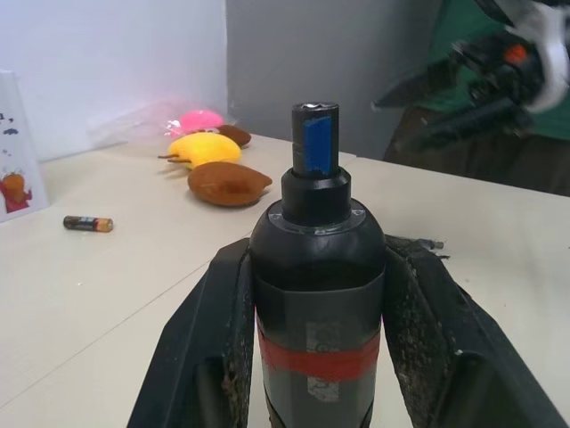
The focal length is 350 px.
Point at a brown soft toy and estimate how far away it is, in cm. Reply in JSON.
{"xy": [220, 183], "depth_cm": 43.0}
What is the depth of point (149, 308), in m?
0.270
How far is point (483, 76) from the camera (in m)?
0.238
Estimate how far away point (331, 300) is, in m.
0.076
